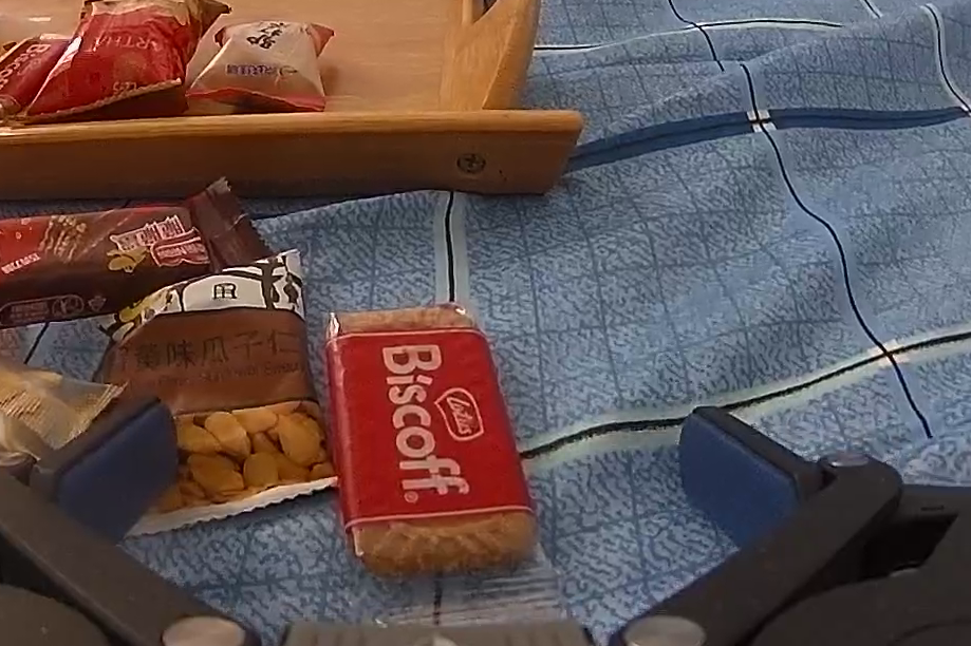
Would a robot be mistaken if it reported that the small white-red packet near [263, 68] appears left of the brown-red bar in the camera image?
Answer: Yes.
Trading the positions of the red Biscoff biscuit and the small white-red packet near [263, 68], which of them, the red Biscoff biscuit or the small white-red packet near [263, 68], moves to the right?
Answer: The small white-red packet.
After turning the printed photo 180 degrees, which side of the brown-red bar is the seed packet near [226, 405] on, right or left?
Answer: Left.
If depth is the z coordinate along the optical axis, pointing away from the lens, is the depth of the small white-red packet near [263, 68] higher than that of the red Biscoff biscuit?
Answer: Yes.
In pixel coordinates with the origin at the top-left and y increasing downward, which has the larger y value: the brown-red bar or the red Biscoff biscuit?
Answer: The red Biscoff biscuit.
Which direction, left or right, would the red Biscoff biscuit need to go to end up on the other side of the seed packet near [226, 405] as seen by the camera?
Answer: Left.
